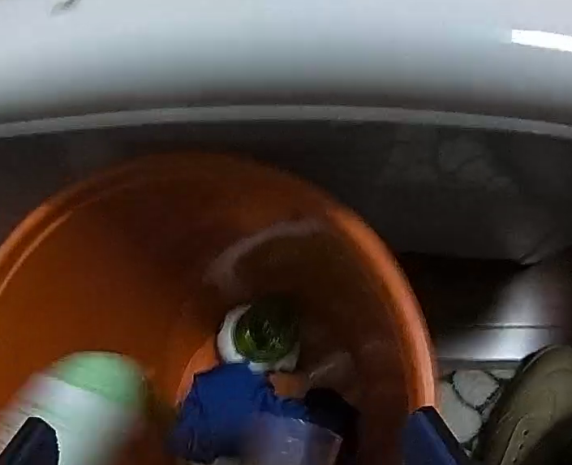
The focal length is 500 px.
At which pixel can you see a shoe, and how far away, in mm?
[542,400], 362 mm

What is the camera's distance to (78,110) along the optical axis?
0.154 meters

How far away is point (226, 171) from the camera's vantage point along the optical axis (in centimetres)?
21.6

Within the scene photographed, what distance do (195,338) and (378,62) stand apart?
33.0 cm

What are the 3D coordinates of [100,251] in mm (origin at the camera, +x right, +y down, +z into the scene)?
(-108, 10, 276)

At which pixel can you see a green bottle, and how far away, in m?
[264,338], 0.391 m

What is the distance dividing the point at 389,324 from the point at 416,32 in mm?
110

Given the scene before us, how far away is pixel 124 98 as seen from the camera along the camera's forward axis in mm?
148

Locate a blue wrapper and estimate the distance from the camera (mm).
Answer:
[226, 408], 357 mm

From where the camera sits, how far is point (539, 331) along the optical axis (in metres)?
0.421

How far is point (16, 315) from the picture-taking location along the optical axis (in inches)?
9.60

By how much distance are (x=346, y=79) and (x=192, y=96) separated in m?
0.046

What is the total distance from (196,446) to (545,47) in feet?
1.141

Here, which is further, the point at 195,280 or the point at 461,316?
the point at 461,316

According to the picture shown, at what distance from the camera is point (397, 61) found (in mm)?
127

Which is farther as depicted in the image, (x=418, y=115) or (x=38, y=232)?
(x=38, y=232)

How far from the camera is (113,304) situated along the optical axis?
1.057 feet

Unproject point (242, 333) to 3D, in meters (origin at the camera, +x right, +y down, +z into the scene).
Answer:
(-0.035, 0.081, 0.394)

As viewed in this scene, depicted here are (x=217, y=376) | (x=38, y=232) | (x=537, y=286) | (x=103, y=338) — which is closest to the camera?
(x=38, y=232)

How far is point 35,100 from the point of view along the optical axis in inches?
6.01
